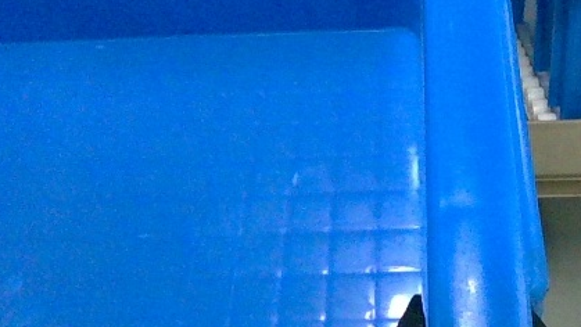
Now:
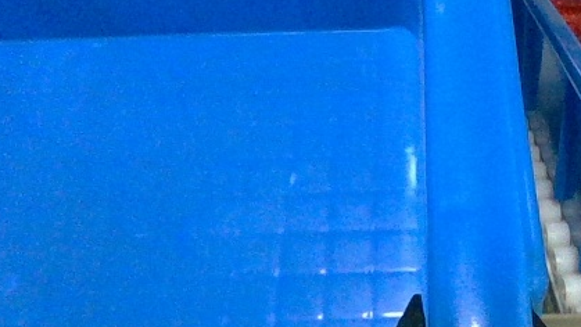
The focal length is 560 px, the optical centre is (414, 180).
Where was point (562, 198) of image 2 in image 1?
[539, 72]
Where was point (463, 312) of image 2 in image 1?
moved
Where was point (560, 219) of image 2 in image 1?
[538, 86]
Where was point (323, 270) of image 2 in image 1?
moved
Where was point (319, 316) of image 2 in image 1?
moved
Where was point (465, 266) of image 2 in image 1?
moved
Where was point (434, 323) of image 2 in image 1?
on the gripper
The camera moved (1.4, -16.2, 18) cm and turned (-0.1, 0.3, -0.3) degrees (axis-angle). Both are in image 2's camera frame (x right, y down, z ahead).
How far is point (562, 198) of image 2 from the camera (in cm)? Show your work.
In image 1: (539, 72)
Lens distortion: small
With the camera's turn undone = (539, 72) rotated by (0.1, -0.3, 0.3) degrees = (537, 72)
Disparity in y = 72 - 198 = -126 px
Pixels from centre = 72 - 180 = -108 px
Depth = (focal length · move down - pixels from centre · move ahead) / disparity = (560 · (-16.2) - (-108) · 18) / (-126) = (-9072 - (-1944)) / (-126) = -7128 / (-126) = 56.6 cm
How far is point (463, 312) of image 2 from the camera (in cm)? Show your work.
In image 1: it moved, so can't triangulate
Depth ≈ 8.2 cm
